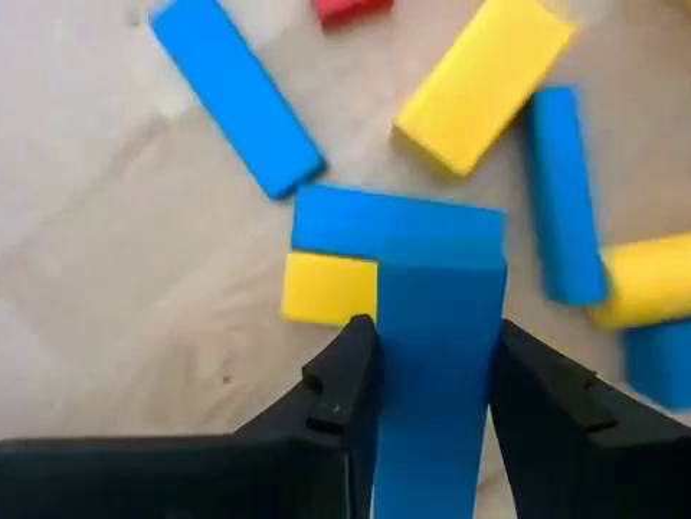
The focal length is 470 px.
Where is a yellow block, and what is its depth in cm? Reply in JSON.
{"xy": [462, 107], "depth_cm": 15.0}
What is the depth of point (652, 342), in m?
0.168
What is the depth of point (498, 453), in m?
0.192
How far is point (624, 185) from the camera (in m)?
0.181
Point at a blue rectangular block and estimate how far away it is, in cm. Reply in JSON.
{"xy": [559, 175], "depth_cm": 15.9}
